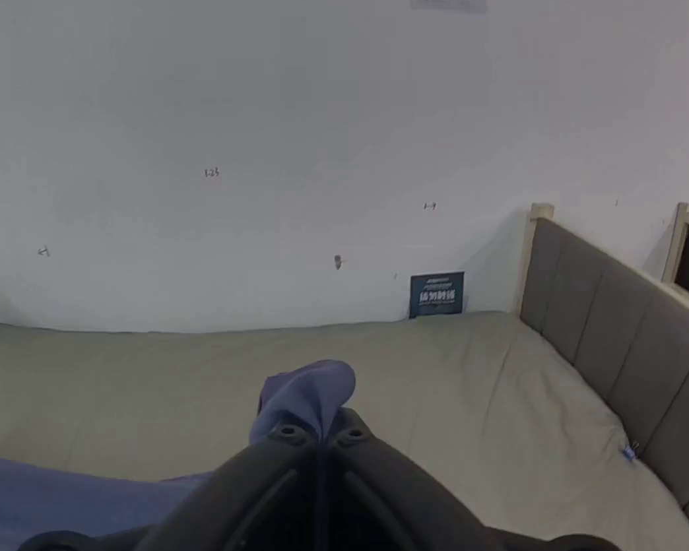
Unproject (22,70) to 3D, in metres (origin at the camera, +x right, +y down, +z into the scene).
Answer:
(-0.969, -0.603, 0.729)

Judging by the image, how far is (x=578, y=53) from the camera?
2.888 feet

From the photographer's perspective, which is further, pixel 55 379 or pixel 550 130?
pixel 550 130

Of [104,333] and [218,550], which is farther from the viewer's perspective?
[104,333]

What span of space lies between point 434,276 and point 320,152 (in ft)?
1.67

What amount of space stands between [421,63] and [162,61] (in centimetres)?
69.2

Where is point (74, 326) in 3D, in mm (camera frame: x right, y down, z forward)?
(-940, 196, 1085)

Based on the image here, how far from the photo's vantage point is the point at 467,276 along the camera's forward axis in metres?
1.15

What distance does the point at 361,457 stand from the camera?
8.3 centimetres

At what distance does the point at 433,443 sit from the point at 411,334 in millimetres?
410

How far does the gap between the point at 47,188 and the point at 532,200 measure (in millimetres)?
1508

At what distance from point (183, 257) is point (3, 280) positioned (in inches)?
30.28

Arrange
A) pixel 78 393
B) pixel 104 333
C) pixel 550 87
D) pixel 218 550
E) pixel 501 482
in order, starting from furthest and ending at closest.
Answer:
pixel 104 333 > pixel 550 87 > pixel 78 393 > pixel 501 482 > pixel 218 550

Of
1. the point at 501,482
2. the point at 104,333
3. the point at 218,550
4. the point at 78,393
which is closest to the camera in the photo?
the point at 218,550

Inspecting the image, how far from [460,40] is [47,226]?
1.36 metres

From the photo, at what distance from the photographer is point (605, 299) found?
0.71m

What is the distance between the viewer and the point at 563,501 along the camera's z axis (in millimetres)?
503

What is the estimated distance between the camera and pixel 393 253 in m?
1.09

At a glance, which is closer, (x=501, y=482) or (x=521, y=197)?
(x=501, y=482)

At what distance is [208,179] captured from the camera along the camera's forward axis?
948mm

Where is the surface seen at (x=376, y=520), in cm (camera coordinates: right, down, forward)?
(0.7, 4.9, 6.5)

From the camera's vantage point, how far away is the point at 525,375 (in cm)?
81.7

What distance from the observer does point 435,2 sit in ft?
2.65
